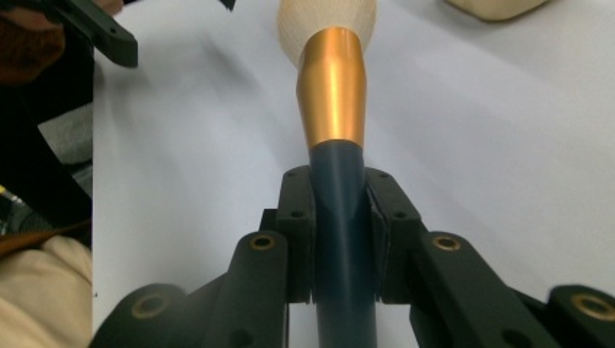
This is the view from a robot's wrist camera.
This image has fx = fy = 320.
how far away is point 295,187 from the camera in this shot That's 86 millimeters.
please estimate depth for the large makeup brush @ 337,80 The large makeup brush @ 337,80 sits about 90 millimeters away.
Compute the depth of point 103,231 in camera coordinates. The camera is 200 millimeters from point 103,231.
